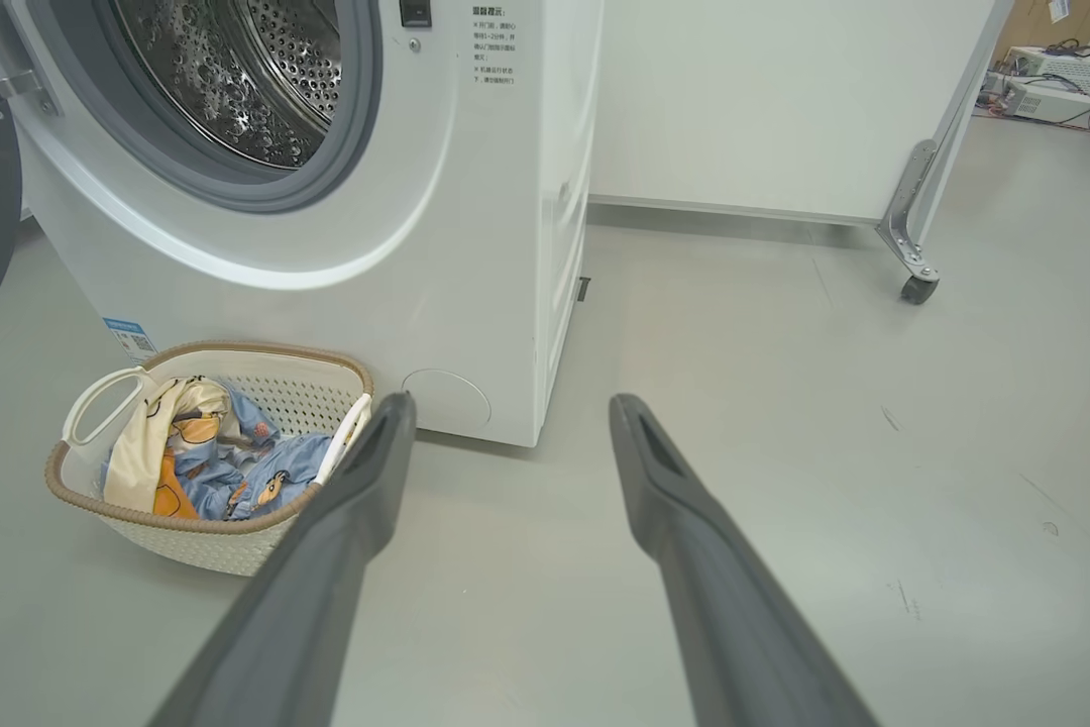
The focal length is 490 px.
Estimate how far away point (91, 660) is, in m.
0.452
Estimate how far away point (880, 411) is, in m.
0.642
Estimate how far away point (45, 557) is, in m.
0.535
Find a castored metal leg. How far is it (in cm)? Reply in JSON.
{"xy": [893, 233], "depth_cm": 87.2}
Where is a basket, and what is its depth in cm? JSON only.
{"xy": [306, 385], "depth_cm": 57.6}
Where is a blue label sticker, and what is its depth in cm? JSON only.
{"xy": [126, 331], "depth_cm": 62.1}
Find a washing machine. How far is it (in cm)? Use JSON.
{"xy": [194, 154], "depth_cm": 47.4}
